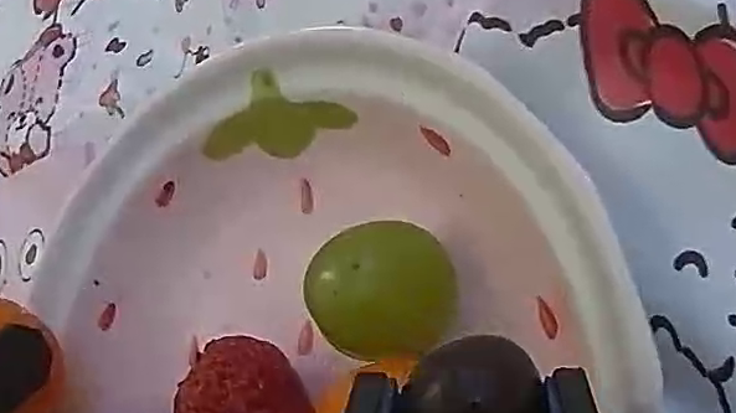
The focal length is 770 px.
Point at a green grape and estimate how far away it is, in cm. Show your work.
Pixel: (377, 279)
Opposite edges: (304, 299), (456, 281)
Size in the image = sqrt((456 - 304)^2 + (299 - 281)^2) = 153 px
Physical size: about 3.4 cm
Depth = focal length * physical size / size in the image = 770 * 3.4 / 153 = 17.1 cm
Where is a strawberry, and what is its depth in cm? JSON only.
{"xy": [240, 403], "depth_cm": 16.2}
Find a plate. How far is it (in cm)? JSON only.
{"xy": [191, 230], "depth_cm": 21.7}
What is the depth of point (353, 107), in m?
0.189
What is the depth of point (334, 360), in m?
0.189
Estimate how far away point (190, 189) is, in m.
0.216
